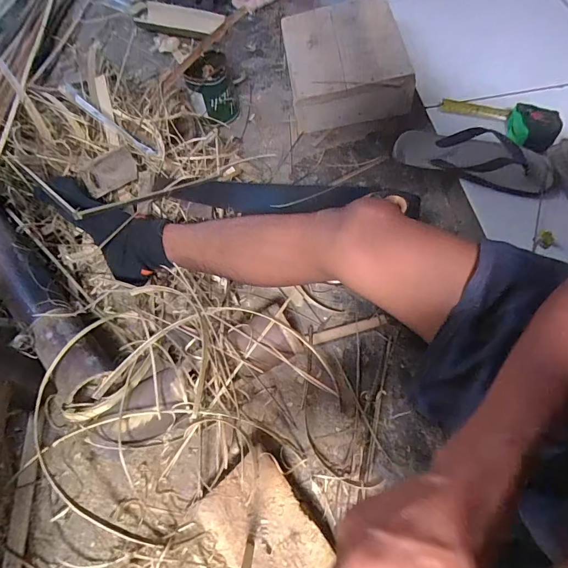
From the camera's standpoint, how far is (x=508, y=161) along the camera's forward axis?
0.598 metres

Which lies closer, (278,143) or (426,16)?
(278,143)

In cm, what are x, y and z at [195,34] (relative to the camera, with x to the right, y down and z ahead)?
(-21.2, -59.6, 90.5)

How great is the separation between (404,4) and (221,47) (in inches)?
16.90

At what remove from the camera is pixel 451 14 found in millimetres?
894

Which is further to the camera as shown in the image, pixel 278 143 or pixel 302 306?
pixel 278 143

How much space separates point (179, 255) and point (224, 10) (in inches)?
27.21

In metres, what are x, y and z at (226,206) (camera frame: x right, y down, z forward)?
(-0.100, -0.135, 0.657)

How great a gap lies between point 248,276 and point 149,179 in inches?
10.63

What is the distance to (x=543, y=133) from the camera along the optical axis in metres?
0.638

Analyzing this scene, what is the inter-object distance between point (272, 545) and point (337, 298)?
347 millimetres

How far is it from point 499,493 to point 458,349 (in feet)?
0.715

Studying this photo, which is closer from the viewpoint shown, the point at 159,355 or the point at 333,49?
the point at 159,355

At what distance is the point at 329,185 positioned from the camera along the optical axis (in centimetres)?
69.4

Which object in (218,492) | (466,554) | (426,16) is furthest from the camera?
(426,16)

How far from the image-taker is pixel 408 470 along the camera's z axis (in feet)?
1.645

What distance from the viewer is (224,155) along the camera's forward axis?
709 mm

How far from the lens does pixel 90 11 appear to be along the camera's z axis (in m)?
0.997

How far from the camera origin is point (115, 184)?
661mm

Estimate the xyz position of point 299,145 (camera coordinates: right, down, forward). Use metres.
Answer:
(0.032, -0.284, 0.779)

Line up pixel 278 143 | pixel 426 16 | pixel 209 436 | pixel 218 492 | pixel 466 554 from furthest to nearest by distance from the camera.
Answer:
1. pixel 426 16
2. pixel 278 143
3. pixel 209 436
4. pixel 218 492
5. pixel 466 554

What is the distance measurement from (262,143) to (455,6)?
572 mm

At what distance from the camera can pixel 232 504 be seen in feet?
1.533
